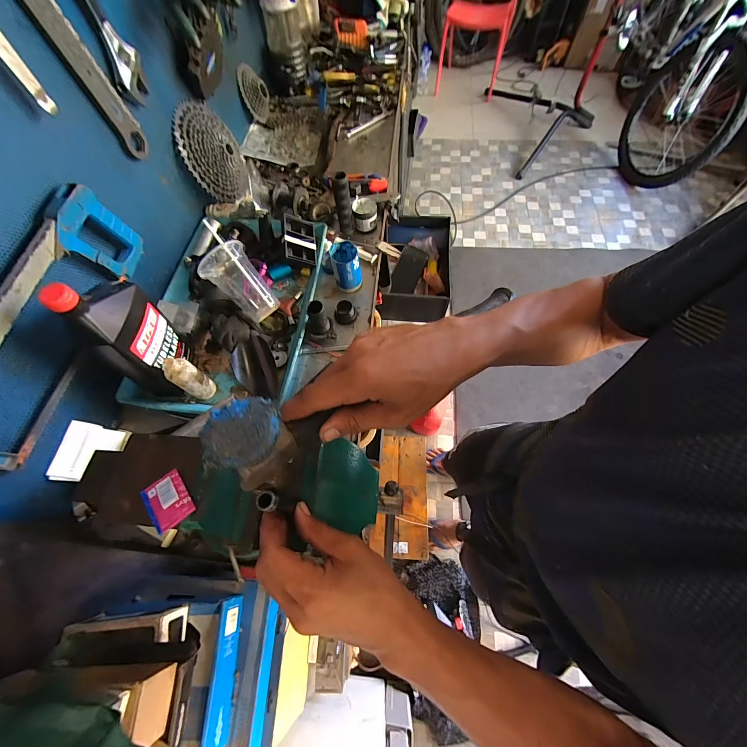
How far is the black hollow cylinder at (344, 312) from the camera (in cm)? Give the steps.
Edges: (346, 299), (346, 325)
True span ≈ 5.1 cm
Apparent span = 325 - 299 = 26 px
Focal length ≈ 320 px
Depth = focal length · true span / apparent span = 320 · 5.1 / 26 = 62.8 cm
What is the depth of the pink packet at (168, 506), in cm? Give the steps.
Edges: (154, 481), (177, 527)
True span ≈ 5.9 cm
Apparent span = √((177 - 154)² + (527 - 481)²) = 51 px
Depth = focal length · true span / apparent span = 320 · 5.9 / 51 = 37.0 cm
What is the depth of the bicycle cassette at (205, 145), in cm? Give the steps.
Edges: (182, 102), (238, 202)
True span ≈ 25.5 cm
Apparent span = √((238 - 182)² + (202 - 102)²) = 115 px
Depth = focal length · true span / apparent span = 320 · 25.5 / 115 = 71.0 cm
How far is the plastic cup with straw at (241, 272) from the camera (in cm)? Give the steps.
Edges: (202, 220), (258, 324)
True span ≈ 21.9 cm
Apparent span = √((258 - 202)² + (324 - 220)²) = 118 px
Depth = focal length · true span / apparent span = 320 · 21.9 / 118 = 59.4 cm
